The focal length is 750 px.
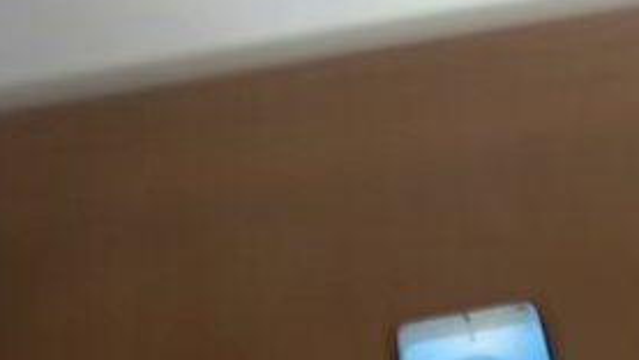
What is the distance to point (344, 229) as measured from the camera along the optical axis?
0.446 metres

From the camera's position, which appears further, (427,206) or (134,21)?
(134,21)

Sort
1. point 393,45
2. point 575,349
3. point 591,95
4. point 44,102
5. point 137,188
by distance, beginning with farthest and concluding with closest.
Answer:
point 44,102, point 393,45, point 137,188, point 591,95, point 575,349

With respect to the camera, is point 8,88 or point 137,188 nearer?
point 137,188

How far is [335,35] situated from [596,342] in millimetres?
336

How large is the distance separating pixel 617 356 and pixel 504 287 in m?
0.071

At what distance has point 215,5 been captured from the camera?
590mm

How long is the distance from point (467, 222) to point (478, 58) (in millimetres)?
158

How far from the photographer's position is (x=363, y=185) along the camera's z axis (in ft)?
1.537

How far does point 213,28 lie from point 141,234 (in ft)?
0.628

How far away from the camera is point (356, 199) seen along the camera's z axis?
462 millimetres

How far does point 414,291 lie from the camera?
1.312 feet

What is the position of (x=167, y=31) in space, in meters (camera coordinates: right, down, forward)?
(-0.110, -0.111, 0.606)

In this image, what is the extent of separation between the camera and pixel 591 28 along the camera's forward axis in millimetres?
527

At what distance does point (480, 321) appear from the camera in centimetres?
36.9

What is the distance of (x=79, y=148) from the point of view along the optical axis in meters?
0.567

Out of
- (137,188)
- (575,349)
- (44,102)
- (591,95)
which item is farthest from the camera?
(44,102)

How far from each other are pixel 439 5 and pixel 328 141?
0.157 meters

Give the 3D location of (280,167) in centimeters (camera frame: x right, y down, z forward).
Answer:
(-2.3, -0.8, 50.0)

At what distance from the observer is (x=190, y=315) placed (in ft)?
1.411

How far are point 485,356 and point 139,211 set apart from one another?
25.1 cm

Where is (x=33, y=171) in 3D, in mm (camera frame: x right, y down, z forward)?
(-190, -4, 562)

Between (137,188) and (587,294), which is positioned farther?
(137,188)
